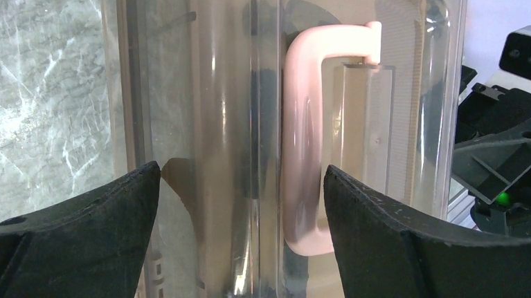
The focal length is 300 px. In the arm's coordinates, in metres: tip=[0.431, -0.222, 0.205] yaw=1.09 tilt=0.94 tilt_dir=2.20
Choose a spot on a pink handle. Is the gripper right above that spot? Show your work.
Pink handle: pixel (304, 140)
Spot straight below the gripper: (242, 169)
Offset right in the picture ~ 0.014 m
Offset up in the picture ~ 0.017 m
Picture right, in the arm's axes = (cos(yaw), sin(yaw)) = (cos(1.09), sin(1.09)) = (0.462, 0.887)
Picture up, in the arm's axes = (-sin(yaw), cos(yaw)) = (-0.887, 0.462)
Move = offset right * picture right + offset up * picture up = 0.014 * (0.462, 0.887) + 0.017 * (-0.887, 0.462) = (-0.009, 0.020) m
Goal = tip + move = (0.431, -0.222) + (-0.009, 0.020) = (0.422, -0.202) m
Distance to move = sqrt((-0.009)**2 + 0.020**2) = 0.022 m
Lined up (within 0.02 m)? 0.022 >= 0.02, so no
